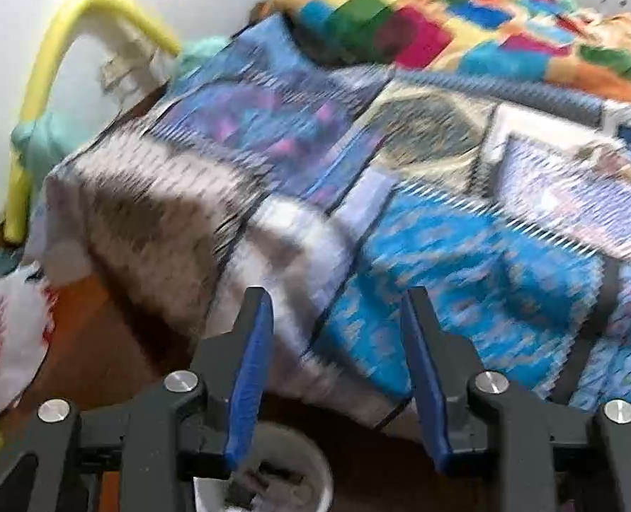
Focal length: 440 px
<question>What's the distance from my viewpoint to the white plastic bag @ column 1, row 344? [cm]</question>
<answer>67.9 centimeters</answer>
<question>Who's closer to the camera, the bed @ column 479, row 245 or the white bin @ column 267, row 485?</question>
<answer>the bed</answer>
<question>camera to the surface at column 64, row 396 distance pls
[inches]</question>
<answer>29.5 inches</answer>
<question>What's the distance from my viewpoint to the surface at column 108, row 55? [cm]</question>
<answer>107.7 centimeters</answer>
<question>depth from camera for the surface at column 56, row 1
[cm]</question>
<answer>81.8 centimeters</answer>
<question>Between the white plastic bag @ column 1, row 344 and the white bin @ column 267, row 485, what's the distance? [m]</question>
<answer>0.561 meters</answer>
